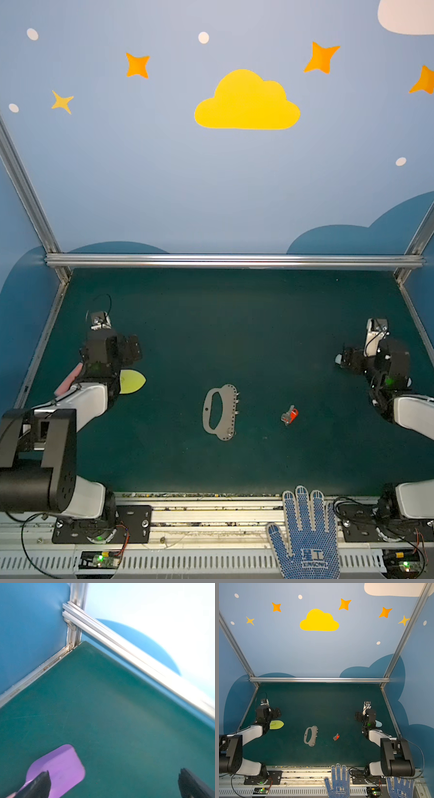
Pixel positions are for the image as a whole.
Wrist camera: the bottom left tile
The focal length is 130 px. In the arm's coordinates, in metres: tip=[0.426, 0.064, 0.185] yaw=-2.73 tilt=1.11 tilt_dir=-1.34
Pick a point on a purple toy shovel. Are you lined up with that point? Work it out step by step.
Purple toy shovel: pixel (59, 770)
Spot straight below the gripper: (76, 792)
Gap right in the image ≈ -0.035 m
Gap up in the image ≈ 0.030 m
Image right, in the arm's axes = (cos(yaw), sin(yaw)) = (cos(-2.73), sin(-2.73)) = (-0.916, -0.400)
Image up, in the arm's axes = (-sin(yaw), cos(yaw)) = (0.400, -0.916)
Move = gap right * image right + gap up * image up = -0.035 * (-0.916, -0.400) + 0.030 * (0.400, -0.916) = (0.044, -0.013) m
Target = tip + move = (0.426, 0.064) + (0.044, -0.013) = (0.470, 0.051) m
Distance to move = sqrt(0.044^2 + (-0.013)^2) = 0.046 m
Lined up (within 0.02 m)? 0.046 >= 0.02, so no
